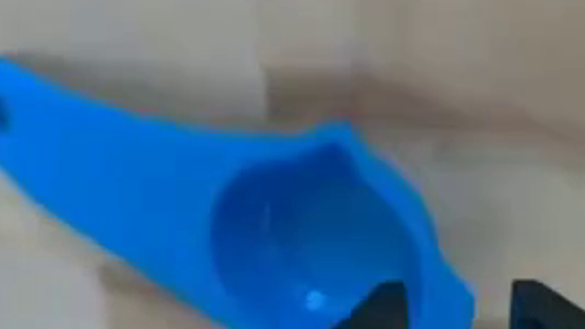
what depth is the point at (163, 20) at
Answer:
About 0.171m from the camera.
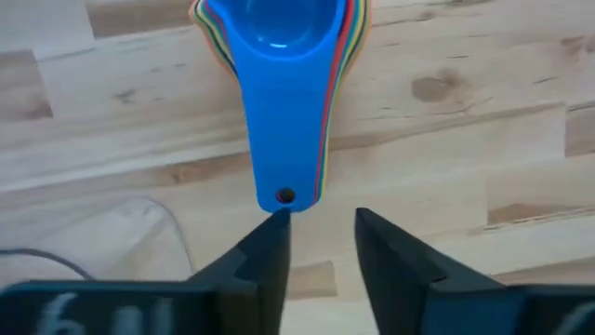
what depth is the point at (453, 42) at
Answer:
About 0.210m from the camera.
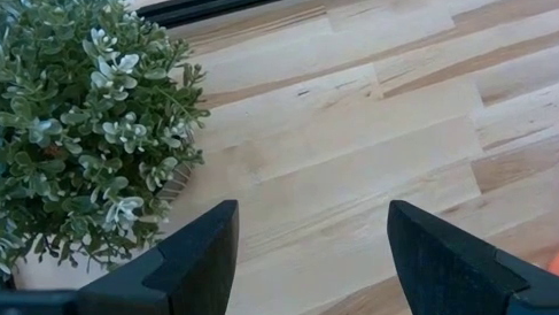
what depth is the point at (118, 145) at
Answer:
About 0.185m from the camera.
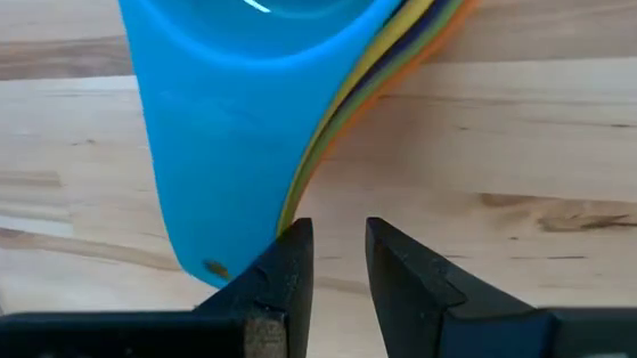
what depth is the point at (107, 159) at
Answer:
About 0.178m from the camera.
